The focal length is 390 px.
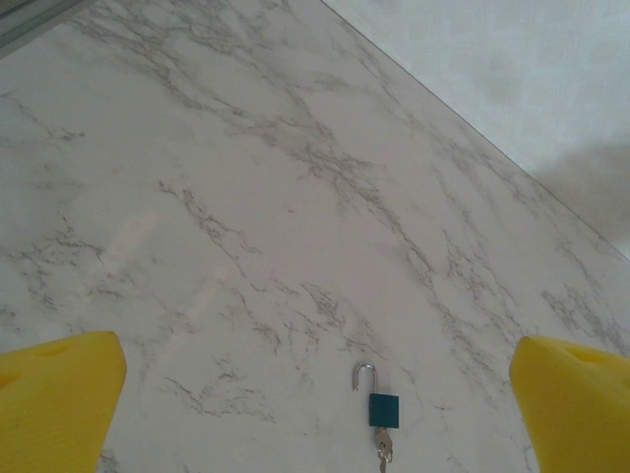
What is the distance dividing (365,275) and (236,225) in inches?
4.96

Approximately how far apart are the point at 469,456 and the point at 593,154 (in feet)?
1.282

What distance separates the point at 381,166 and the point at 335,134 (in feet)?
0.199

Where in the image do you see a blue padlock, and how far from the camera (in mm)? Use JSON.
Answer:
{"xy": [383, 409], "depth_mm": 306}

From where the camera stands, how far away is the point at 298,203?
352 millimetres

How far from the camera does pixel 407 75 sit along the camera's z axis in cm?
49.5

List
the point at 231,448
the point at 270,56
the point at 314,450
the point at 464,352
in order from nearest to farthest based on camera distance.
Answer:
the point at 231,448 → the point at 314,450 → the point at 464,352 → the point at 270,56

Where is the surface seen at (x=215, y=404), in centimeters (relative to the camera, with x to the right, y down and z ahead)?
(-6.8, 11.6, 26.3)

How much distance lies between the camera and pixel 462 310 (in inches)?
15.44

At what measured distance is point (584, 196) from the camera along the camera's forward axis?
52.8cm

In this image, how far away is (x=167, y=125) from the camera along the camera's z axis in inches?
12.71

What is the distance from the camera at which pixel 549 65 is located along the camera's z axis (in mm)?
422

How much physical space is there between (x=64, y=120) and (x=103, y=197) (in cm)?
6.8

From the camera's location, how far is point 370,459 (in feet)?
0.972

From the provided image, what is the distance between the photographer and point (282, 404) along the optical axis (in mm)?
282

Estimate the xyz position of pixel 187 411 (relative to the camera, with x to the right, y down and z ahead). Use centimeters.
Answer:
(-8.4, 11.7, 25.4)

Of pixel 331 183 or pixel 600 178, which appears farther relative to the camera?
pixel 600 178

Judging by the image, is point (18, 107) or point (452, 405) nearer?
point (18, 107)
